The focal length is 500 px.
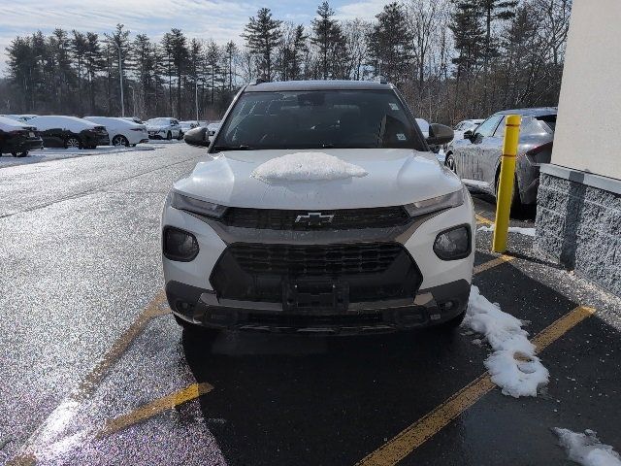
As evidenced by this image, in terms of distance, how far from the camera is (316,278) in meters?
2.50

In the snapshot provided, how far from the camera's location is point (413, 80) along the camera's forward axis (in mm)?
51812

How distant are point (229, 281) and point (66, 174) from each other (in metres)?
12.6

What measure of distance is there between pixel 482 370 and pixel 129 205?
715cm

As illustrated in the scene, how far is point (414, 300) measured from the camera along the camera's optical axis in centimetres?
256

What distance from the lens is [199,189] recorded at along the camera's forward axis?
2762 millimetres

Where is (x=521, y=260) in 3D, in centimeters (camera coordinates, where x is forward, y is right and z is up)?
(521, 222, -29)

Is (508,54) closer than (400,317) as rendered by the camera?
No

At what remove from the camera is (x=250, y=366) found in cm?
304

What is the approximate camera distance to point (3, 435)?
239 cm

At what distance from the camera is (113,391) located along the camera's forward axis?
277cm

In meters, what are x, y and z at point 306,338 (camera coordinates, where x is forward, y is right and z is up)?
(3.40, -0.03, -0.72)

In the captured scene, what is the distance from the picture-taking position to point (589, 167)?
4547 mm

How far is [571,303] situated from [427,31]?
2218 inches

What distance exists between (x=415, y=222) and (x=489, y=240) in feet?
12.6

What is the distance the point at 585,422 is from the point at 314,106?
297 centimetres

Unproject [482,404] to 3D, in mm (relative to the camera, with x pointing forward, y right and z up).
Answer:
(2643, 919, -914)

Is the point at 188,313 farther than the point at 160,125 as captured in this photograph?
No

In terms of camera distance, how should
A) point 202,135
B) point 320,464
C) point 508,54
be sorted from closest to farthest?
point 320,464 → point 202,135 → point 508,54

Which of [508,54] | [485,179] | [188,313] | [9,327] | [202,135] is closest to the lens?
[188,313]

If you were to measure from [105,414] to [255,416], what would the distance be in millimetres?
778

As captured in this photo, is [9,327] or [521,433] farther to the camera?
[9,327]

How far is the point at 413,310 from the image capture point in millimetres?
2564
